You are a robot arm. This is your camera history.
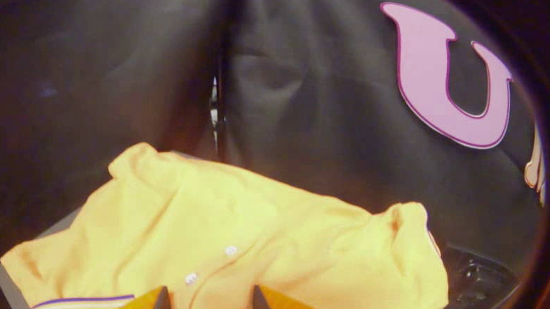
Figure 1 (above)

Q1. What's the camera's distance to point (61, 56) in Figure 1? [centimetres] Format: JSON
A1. {"result_cm": 16.8}

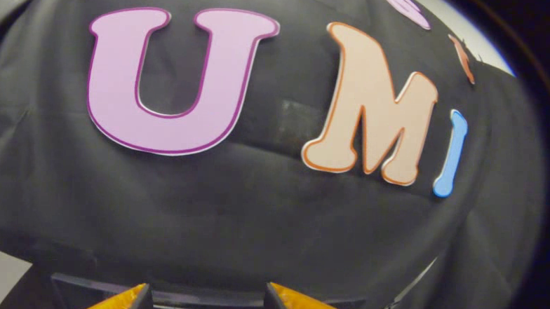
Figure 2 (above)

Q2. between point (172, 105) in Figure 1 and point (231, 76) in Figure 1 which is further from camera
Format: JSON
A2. {"result": "point (231, 76) in Figure 1"}

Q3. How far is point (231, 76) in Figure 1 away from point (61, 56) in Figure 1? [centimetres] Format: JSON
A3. {"result_cm": 32.8}

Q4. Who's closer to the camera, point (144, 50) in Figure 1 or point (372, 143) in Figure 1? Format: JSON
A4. {"result": "point (144, 50) in Figure 1"}

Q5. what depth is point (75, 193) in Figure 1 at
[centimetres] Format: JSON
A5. {"result_cm": 24.5}

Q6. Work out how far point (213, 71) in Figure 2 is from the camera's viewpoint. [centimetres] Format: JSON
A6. {"result_cm": 31.5}

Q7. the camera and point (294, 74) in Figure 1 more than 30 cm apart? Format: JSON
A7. {"result": true}

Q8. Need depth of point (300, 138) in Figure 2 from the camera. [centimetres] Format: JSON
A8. {"result_cm": 36.5}

